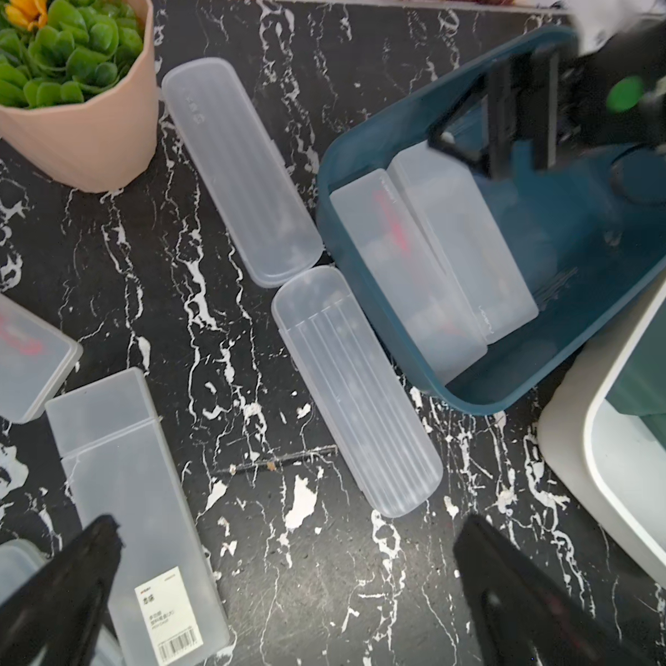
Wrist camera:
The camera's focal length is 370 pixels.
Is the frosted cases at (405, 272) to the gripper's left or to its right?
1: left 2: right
2

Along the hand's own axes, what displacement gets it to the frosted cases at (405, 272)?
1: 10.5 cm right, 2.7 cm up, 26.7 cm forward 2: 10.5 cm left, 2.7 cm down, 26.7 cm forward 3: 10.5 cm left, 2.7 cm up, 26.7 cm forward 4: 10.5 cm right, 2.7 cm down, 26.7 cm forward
4

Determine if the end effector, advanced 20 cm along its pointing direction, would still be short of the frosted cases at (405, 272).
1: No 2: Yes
2

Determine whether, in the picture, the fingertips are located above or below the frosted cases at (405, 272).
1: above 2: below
2

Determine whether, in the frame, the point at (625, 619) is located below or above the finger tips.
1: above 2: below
2

